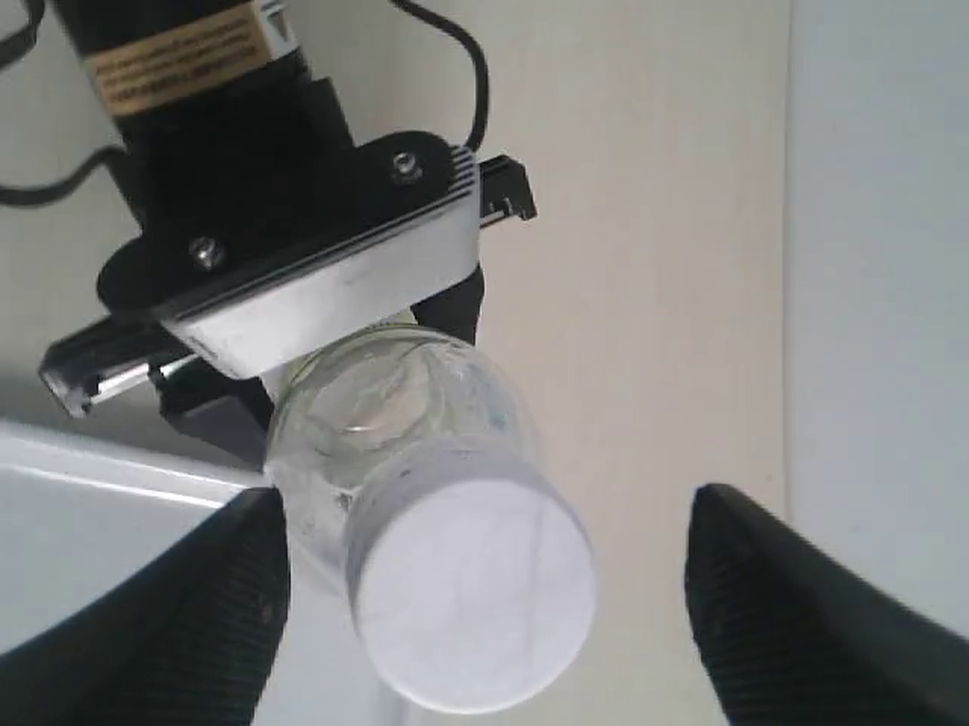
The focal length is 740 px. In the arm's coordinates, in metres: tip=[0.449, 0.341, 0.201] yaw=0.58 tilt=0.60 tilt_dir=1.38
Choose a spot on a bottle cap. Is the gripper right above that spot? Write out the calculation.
Bottle cap: at (470, 598)
Spot straight below the gripper: (491, 542)
Gap right in the image ≈ -0.004 m
Gap up in the image ≈ -0.007 m
Image right, in the arm's axes = (cos(yaw), sin(yaw)) = (cos(0.58), sin(0.58)) = (0.836, 0.548)
Image up, in the arm's axes = (-sin(yaw), cos(yaw)) = (-0.548, 0.836)
Move = gap right × image right + gap up × image up = -0.004 × (0.836, 0.548) + (-0.007) × (-0.548, 0.836) = (0.000, -0.008) m
Target = tip + move = (0.449, 0.341) + (0.000, -0.008) = (0.449, 0.333) m
Distance to move = √(0.000² + (-0.008)²) = 0.008 m
Lined up (within 0.02 m)? 0.008 < 0.02, so yes
